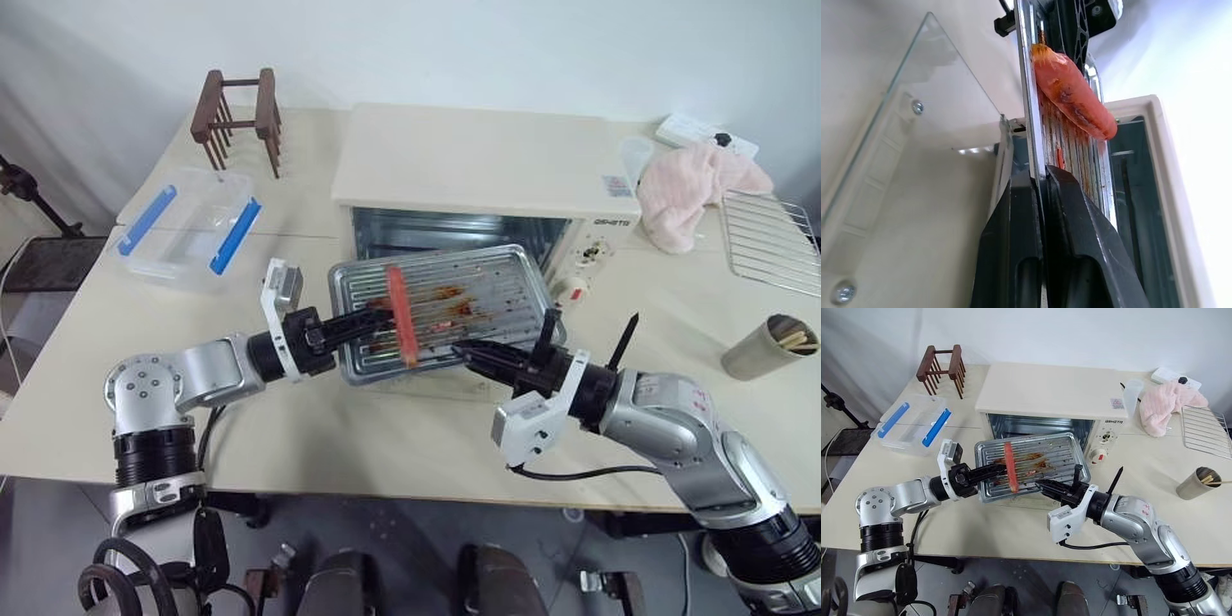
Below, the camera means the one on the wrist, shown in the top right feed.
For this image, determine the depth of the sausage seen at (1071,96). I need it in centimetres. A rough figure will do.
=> Somewhere near 12 centimetres.
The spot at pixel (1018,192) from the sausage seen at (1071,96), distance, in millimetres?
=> Around 64 millimetres.
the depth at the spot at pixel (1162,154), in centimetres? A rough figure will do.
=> 21 centimetres, roughly.
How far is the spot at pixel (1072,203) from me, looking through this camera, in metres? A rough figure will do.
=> Depth: 0.07 metres.
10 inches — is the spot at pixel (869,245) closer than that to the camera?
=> yes
